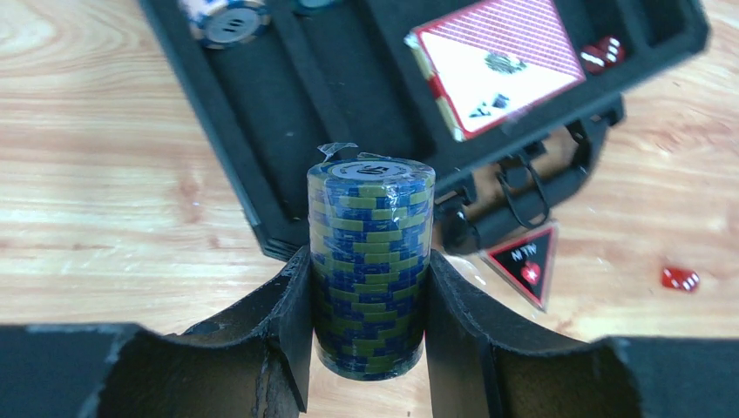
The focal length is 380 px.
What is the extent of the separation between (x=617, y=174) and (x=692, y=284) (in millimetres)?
103

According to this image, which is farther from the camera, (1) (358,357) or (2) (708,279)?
(2) (708,279)

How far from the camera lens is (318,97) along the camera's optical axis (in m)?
0.20

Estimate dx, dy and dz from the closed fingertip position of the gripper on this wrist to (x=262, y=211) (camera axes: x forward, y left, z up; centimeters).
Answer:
(4.4, 5.7, 1.8)

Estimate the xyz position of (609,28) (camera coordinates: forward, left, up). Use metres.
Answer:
(0.251, -0.157, 0.124)

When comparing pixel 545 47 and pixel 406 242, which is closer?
pixel 406 242

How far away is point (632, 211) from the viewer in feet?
1.00

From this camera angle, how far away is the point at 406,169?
0.394 ft

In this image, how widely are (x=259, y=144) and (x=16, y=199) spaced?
14.3cm

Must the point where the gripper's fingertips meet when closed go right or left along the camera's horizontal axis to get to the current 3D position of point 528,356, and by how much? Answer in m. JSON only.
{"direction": "right", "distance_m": 0.022}

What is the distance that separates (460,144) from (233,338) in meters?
0.18

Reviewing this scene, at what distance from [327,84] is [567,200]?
206 mm

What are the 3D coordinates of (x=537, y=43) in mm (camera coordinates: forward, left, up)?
(218, -94, 98)

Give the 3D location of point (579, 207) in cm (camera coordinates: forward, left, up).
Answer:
(29.4, -15.9, 0.4)

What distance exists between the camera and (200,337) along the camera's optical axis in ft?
0.21

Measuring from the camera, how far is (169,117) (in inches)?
9.13

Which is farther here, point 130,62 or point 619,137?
point 619,137

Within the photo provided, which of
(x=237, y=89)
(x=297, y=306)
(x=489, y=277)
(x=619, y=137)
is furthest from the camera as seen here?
(x=619, y=137)

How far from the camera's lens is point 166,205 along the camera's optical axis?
0.757 feet

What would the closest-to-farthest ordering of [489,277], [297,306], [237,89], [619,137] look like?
[297,306], [237,89], [489,277], [619,137]

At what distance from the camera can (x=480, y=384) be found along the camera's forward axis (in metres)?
0.07

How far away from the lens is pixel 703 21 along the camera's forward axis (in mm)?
258

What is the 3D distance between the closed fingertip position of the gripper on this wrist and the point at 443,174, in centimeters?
8.4

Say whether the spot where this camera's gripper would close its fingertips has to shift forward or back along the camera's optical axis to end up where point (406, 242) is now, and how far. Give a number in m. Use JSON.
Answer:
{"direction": "back", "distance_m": 0.039}

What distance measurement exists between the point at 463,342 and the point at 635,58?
25.6cm

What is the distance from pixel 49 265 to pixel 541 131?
0.30 meters

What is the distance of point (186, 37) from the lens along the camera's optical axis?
187mm
